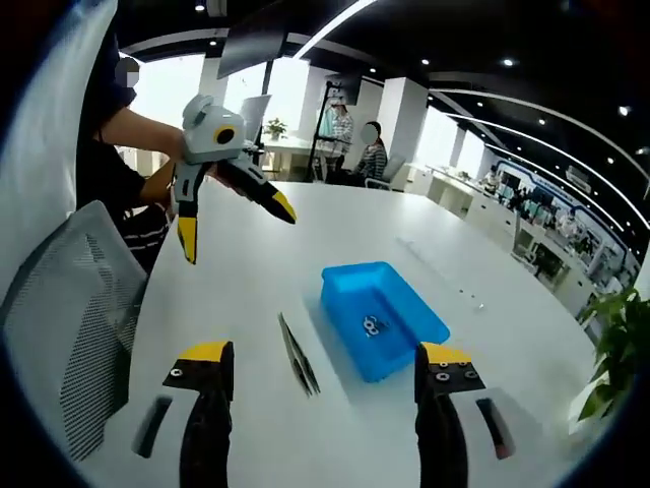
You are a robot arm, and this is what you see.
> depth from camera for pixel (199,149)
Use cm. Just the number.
20.0
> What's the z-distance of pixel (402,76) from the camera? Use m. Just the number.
3.150
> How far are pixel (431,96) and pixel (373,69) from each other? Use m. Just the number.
1.610
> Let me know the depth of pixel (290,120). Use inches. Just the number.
145.5
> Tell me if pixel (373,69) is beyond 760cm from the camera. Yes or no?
No.
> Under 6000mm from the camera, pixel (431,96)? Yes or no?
Yes.
